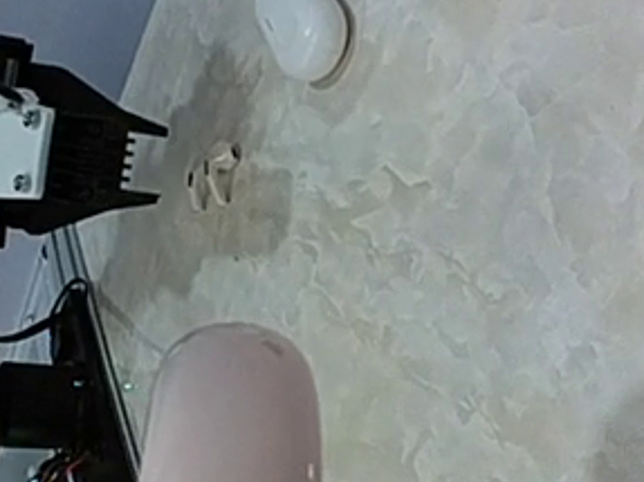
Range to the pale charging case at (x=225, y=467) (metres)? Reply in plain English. The range from the camera to the pale charging case at (x=225, y=467) is 0.074 metres.
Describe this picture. A black gripper at the left points towards two white earbuds on a pale marbled surface, with a rounded white case above them and a smooth pink object below.
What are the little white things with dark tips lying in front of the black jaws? a pair of wireless earbuds
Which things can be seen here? A pair of white earbuds, a rounded white case, a smooth pink rounded object, a black gripper and some cables.
